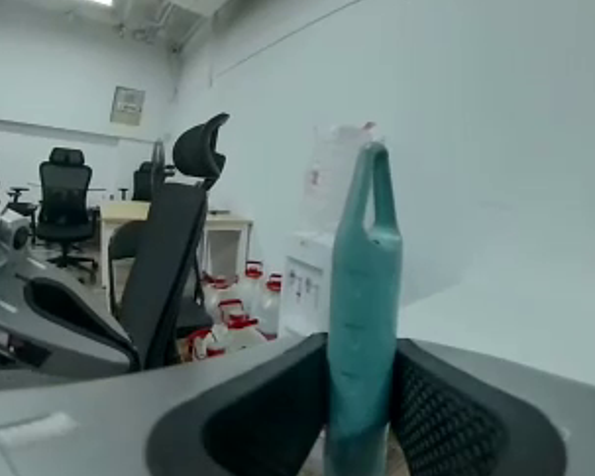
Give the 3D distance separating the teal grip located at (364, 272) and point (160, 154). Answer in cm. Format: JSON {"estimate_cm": 394.3}
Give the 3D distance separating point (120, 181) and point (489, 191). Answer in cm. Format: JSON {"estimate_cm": 489.4}
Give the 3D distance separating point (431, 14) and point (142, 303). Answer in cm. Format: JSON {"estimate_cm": 145.0}
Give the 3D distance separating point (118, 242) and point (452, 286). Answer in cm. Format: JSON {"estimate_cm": 147.9}
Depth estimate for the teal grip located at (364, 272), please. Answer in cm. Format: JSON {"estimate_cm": 8.2}
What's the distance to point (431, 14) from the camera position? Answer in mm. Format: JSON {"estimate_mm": 939}
